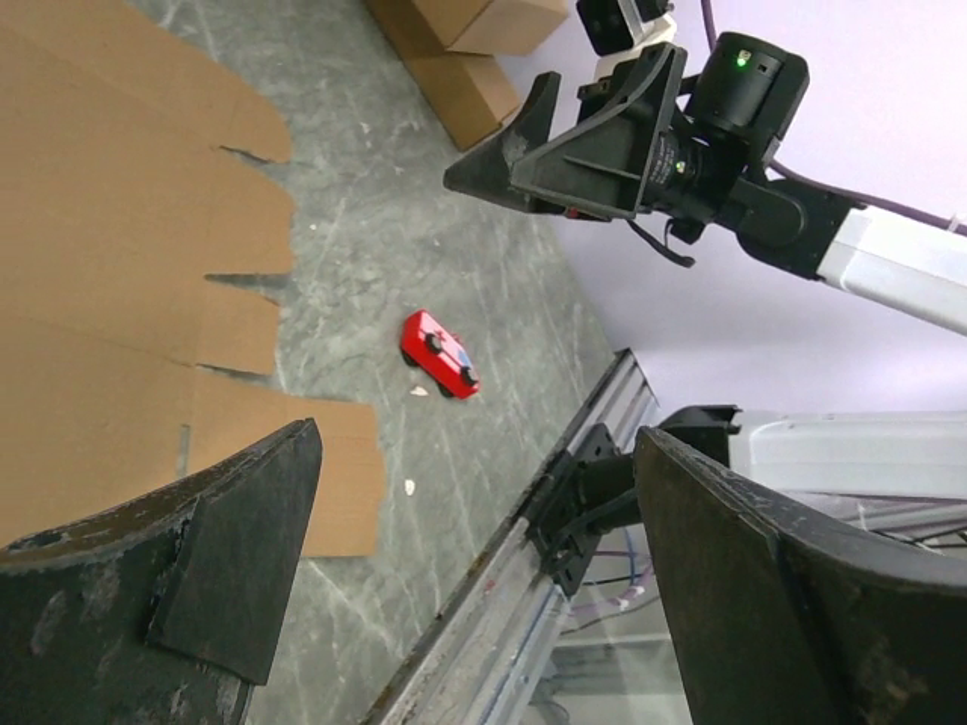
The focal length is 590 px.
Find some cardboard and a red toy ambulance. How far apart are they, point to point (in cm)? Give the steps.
Cardboard: pixel (469, 89), depth ≈ 54.8 cm
Red toy ambulance: pixel (428, 346), depth ≈ 41.0 cm
Gap across the image ≈ 24.5 cm
Depth gap = 54.8 − 41.0 = 13.8 cm
Distance = √(gap across the image² + depth gap²) = √(24.5² + 13.8²) = 28.1 cm
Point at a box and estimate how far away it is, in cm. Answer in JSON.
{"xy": [469, 26], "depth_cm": 46.6}
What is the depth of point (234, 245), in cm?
33.3
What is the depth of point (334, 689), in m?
0.29
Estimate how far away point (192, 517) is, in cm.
8.7
